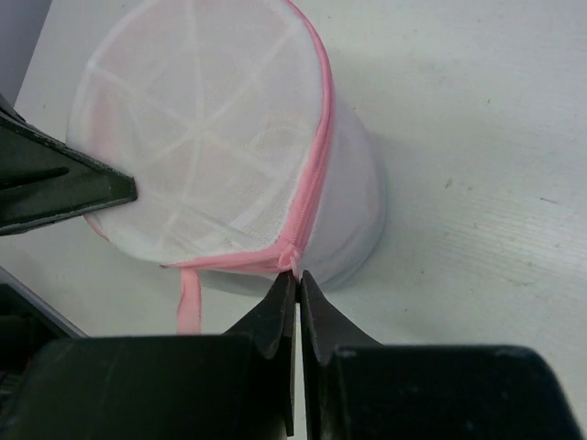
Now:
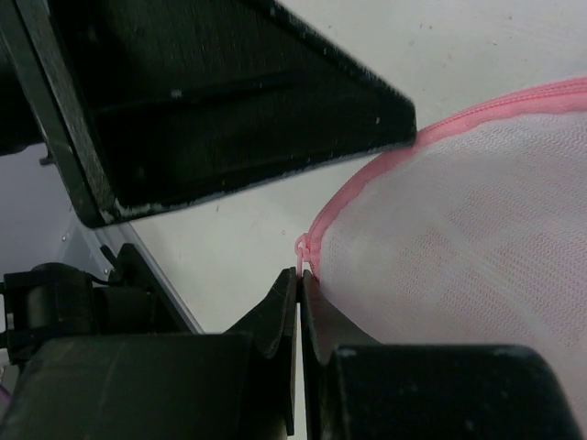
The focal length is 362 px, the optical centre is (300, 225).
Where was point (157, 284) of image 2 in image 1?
[36, 308]
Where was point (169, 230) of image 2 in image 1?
[45, 255]
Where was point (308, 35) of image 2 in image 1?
moved
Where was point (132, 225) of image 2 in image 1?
[5, 265]
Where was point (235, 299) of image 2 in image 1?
[113, 290]
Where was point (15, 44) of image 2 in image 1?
out of view
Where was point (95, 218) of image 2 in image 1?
moved
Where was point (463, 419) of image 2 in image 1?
on the gripper
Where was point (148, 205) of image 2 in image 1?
moved
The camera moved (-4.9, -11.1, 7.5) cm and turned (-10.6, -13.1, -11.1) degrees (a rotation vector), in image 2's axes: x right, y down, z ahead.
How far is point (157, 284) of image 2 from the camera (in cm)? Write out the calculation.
Same point in image 1: (36, 308)
Lens distortion: small
Corrected for the turn = (36, 308) rotated by (10.6, 13.1, 11.1) degrees = (145, 196)
Shift in y = 196 - 284 = -88 px
Pixels from centre = 196 - 225 = -29 px
Depth = (focal length × move down - pixels from centre × move ahead) / shift = (362 × (-11.1) - (-29) × 7.5) / (-88) = (-4018.2 - (-217.5)) / (-88) = -3800.7 / (-88) = 43.2 cm
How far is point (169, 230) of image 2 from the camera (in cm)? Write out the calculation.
Same point in image 1: (45, 255)
Lens distortion: small
Corrected for the turn = (45, 255) rotated by (10.6, 13.1, 11.1) degrees = (156, 151)
Shift in y = 151 - 230 = -79 px
Pixels from centre = 151 - 225 = -74 px
Depth = (focal length × move down - pixels from centre × move ahead) / shift = (362 × (-11.1) - (-74) × 7.5) / (-79) = (-4018.2 - (-555)) / (-79) = -3463.2 / (-79) = 43.8 cm
